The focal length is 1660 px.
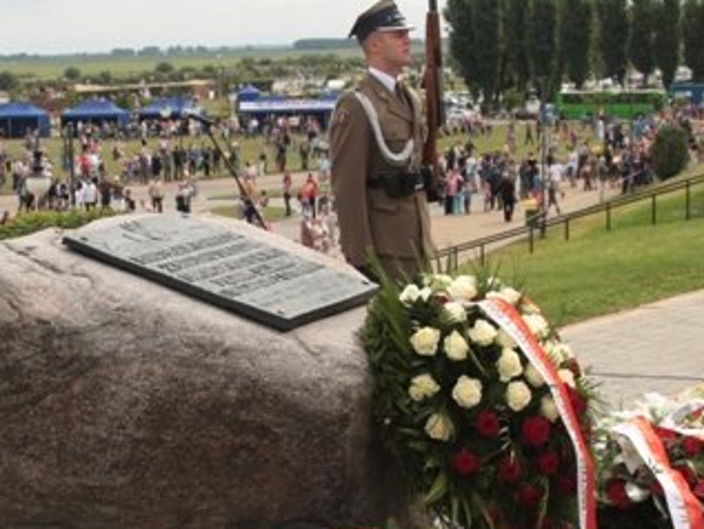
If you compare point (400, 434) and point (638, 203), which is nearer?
point (400, 434)

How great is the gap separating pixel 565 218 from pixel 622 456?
2229cm

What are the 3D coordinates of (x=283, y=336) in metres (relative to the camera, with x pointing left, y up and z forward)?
(0.24, -0.26, 5.86)

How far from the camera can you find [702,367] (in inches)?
465

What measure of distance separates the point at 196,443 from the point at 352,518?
0.64m

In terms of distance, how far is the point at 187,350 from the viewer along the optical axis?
565 cm

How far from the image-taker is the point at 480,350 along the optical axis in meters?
6.21

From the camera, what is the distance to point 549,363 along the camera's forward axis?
6.30 meters

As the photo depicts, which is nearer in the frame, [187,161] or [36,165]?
[36,165]

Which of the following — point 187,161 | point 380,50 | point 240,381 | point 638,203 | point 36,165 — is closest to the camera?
point 240,381

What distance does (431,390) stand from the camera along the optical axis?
5907mm

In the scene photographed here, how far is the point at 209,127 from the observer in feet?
45.8

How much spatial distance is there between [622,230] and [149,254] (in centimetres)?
2092

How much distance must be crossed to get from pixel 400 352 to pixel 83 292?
3.83ft

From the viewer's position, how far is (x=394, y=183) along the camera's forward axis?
8638mm

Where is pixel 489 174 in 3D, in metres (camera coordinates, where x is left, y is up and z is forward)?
(-4.21, 2.75, 51.47)

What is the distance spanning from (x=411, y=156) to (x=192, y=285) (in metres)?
2.94

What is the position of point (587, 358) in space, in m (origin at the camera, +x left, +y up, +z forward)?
(-1.78, -0.72, 12.71)

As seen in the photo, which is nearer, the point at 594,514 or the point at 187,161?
the point at 594,514

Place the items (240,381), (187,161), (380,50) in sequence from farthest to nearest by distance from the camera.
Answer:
(187,161)
(380,50)
(240,381)

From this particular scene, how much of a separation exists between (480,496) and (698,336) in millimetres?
7578

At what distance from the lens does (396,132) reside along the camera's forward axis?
28.4ft

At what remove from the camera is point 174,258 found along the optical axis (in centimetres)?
628
